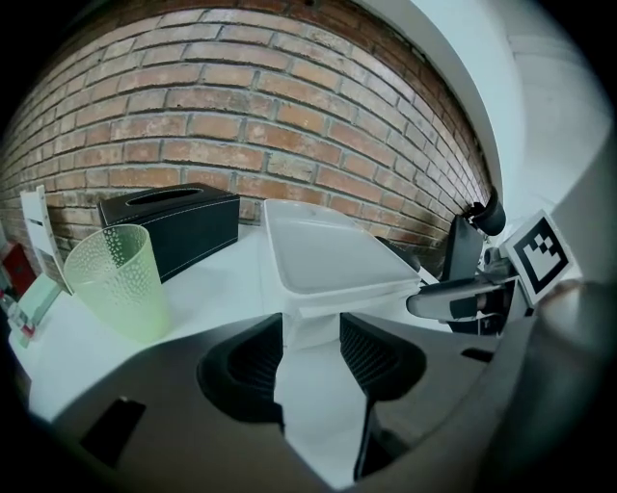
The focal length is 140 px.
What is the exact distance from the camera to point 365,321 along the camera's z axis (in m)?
0.08

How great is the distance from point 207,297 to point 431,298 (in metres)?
0.26

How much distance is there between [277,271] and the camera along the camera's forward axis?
0.382 ft

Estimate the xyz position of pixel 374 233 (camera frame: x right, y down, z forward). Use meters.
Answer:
(0.236, -0.040, 0.507)

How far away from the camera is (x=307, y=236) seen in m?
0.19

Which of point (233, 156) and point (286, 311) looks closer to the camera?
point (286, 311)

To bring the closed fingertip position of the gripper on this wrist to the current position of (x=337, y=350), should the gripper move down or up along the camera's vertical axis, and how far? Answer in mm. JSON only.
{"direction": "down", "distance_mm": 69}

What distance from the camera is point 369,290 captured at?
12.8cm

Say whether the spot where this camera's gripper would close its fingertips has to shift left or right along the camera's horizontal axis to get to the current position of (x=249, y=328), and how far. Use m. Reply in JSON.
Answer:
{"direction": "left", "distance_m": 0.041}

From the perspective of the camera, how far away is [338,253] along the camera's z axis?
17.3cm

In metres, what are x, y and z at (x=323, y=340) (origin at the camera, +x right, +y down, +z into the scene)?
(0.014, 0.104, 0.139)

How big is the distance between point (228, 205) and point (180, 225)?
87 millimetres

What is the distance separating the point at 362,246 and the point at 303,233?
0.301ft

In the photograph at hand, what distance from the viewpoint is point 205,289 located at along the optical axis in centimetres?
16.2

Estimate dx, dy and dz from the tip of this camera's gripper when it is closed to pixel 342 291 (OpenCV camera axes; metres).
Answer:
(0.018, -0.015, 0.003)

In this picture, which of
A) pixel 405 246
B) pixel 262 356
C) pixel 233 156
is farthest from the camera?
pixel 405 246

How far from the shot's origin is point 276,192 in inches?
13.06

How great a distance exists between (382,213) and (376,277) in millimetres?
395

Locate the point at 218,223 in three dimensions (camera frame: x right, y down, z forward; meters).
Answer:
(-0.147, -0.033, 0.209)

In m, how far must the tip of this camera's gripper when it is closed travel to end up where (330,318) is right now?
0.02

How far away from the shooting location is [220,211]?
0.665 ft

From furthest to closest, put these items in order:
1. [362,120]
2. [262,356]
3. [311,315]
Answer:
[362,120]
[311,315]
[262,356]

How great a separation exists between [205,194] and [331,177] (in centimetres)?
28.6

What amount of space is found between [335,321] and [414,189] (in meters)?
0.56

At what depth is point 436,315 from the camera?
12.2 cm

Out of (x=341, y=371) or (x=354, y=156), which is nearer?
(x=341, y=371)

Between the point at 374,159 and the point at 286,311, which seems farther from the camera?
the point at 374,159
